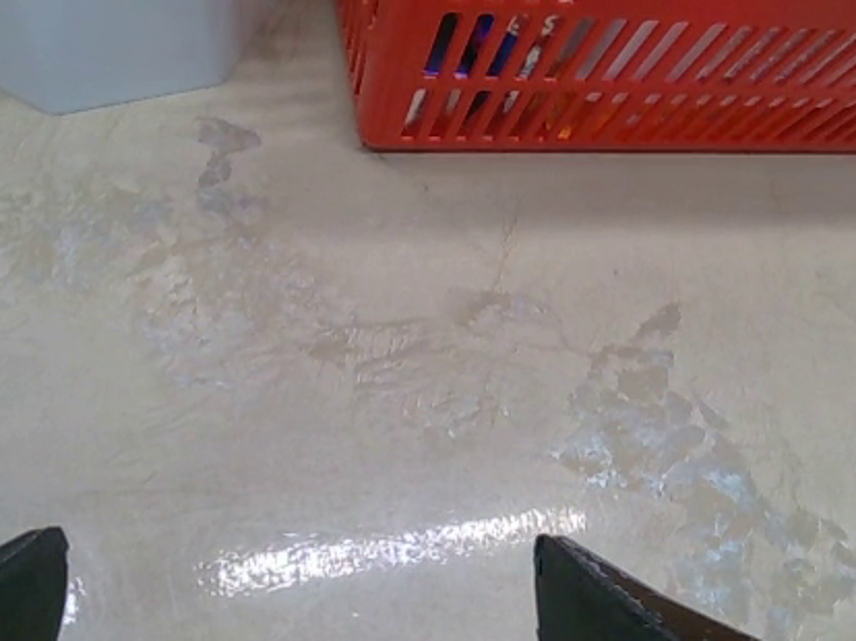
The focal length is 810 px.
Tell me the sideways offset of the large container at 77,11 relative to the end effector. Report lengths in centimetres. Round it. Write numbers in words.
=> Left by ten centimetres.
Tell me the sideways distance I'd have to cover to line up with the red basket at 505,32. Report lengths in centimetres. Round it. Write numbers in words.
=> Right by eight centimetres.
